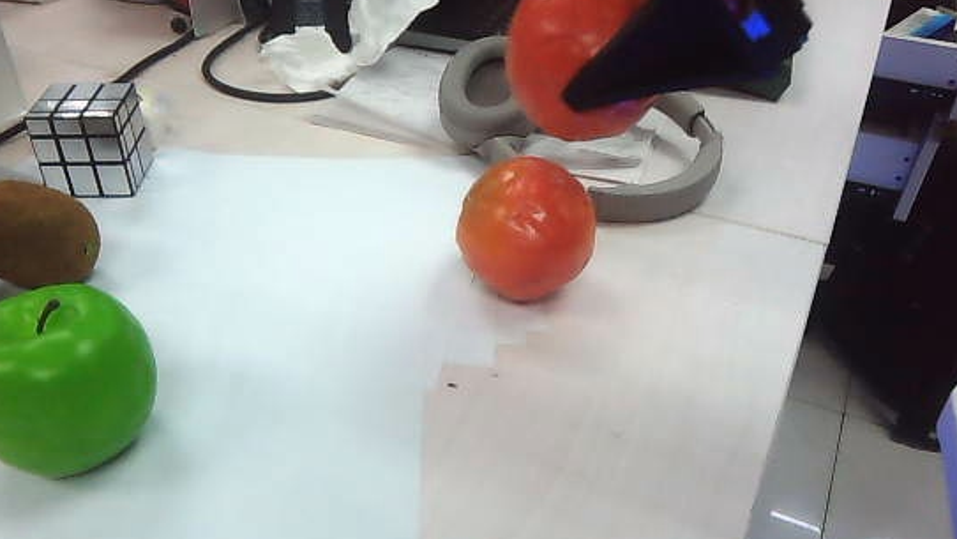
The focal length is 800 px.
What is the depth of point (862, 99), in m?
0.688
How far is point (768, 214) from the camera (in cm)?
53.8
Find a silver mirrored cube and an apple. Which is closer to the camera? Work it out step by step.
Silver mirrored cube: pixel (92, 149), depth: about 53.0 cm
Apple: pixel (53, 375), depth: about 31.9 cm
Comparison: 31.9 < 53.0
Answer: apple
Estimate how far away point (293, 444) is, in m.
0.374
